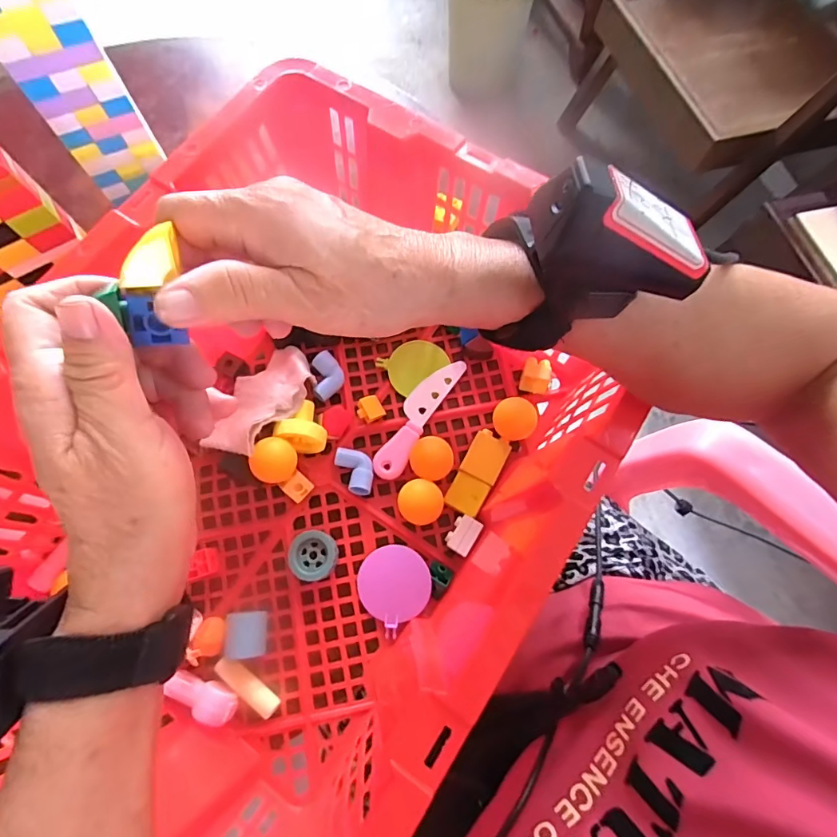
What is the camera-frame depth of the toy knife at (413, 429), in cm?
42.4
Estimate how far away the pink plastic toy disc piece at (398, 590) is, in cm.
37.8
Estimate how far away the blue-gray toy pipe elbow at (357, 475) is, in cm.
40.6
